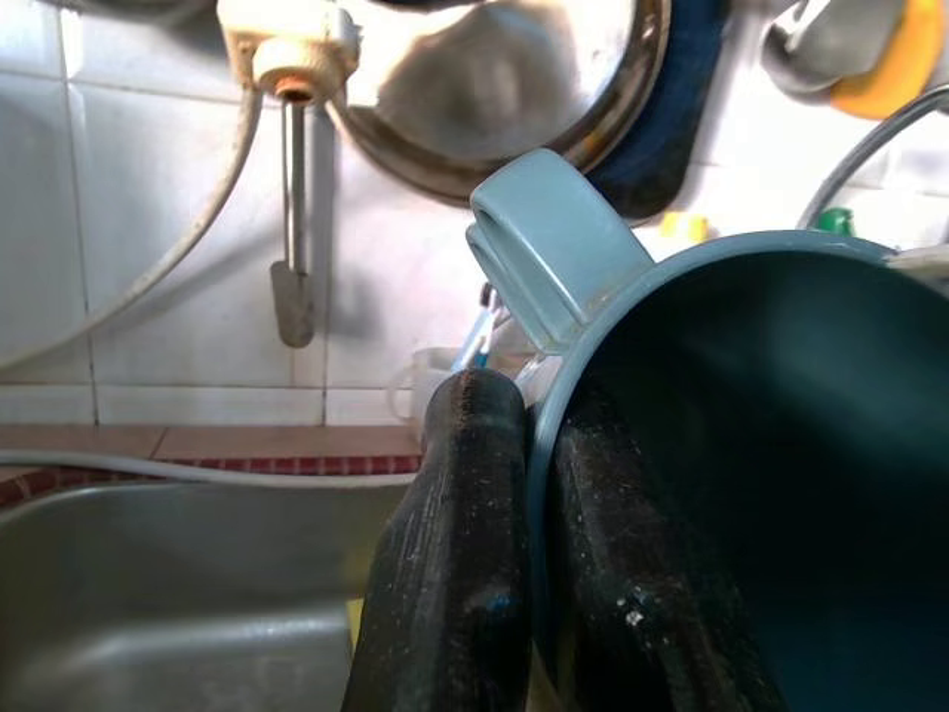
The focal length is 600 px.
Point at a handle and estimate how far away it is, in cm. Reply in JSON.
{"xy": [552, 245], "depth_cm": 8.5}
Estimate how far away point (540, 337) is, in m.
0.091
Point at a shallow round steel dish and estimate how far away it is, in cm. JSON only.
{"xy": [469, 85], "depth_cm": 42.1}
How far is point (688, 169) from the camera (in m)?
0.563
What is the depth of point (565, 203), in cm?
8.7
